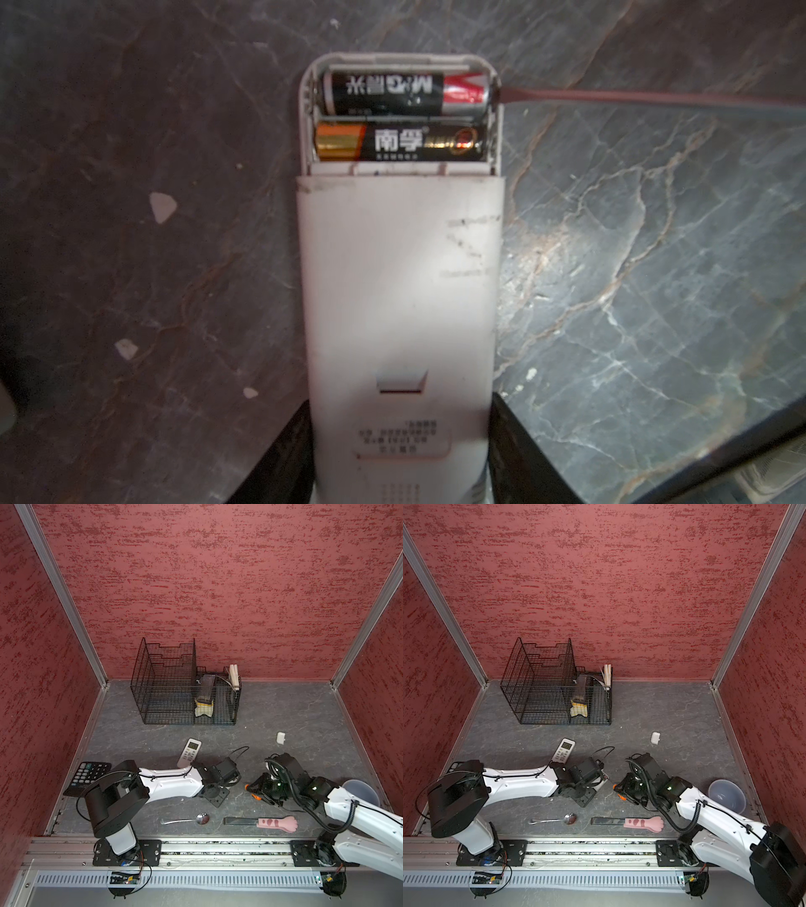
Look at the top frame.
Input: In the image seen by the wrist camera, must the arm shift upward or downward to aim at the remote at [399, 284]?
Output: Up
